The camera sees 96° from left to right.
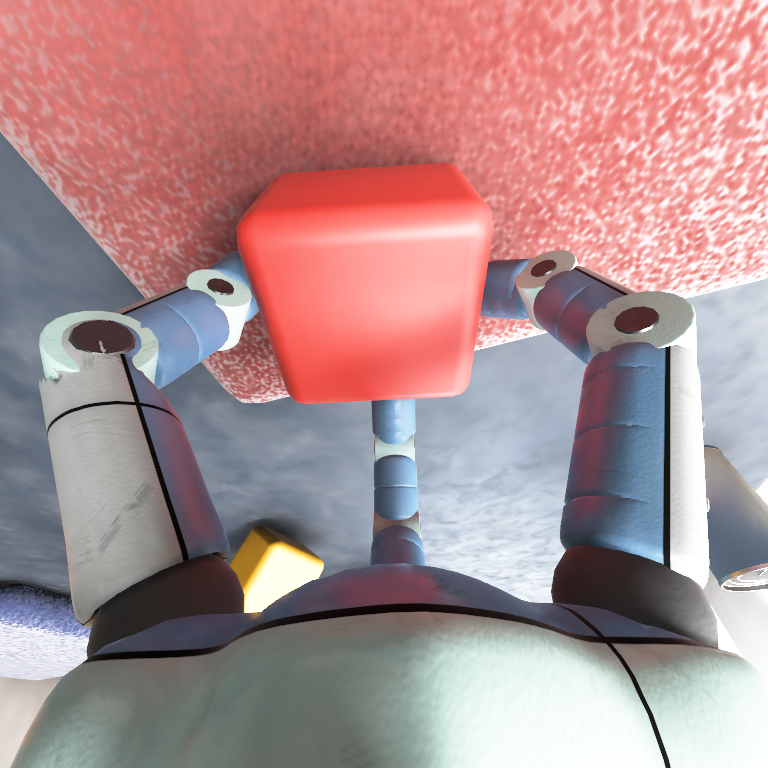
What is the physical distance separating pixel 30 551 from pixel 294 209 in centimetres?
60.5

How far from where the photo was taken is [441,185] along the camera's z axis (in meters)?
0.097

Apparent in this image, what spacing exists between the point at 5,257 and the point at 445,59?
0.236m

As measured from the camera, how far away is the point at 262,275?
94 millimetres

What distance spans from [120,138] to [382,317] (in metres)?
0.110

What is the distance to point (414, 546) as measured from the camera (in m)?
0.120

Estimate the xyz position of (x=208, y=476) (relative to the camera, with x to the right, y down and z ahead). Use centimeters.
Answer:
(-16.7, 8.8, 33.0)

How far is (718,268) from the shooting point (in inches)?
6.03

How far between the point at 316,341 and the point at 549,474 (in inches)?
12.20

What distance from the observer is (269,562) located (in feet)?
1.124

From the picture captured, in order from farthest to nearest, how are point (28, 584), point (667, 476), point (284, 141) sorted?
point (28, 584) → point (284, 141) → point (667, 476)

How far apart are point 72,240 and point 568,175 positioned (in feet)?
0.769

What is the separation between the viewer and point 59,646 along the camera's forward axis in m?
0.577

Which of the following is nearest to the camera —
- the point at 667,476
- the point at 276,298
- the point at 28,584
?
the point at 667,476

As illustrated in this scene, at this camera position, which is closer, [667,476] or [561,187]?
[667,476]

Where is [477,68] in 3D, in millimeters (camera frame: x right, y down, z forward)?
(29, -97, 107)

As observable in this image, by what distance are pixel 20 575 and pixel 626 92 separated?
79.5 cm

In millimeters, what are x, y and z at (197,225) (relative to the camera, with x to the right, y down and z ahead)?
(-74, -63, 137)

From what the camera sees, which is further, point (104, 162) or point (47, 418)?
point (104, 162)

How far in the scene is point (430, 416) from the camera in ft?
0.908

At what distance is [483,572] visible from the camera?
51.8 centimetres

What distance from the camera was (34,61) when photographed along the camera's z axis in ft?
0.342

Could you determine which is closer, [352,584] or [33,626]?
[352,584]
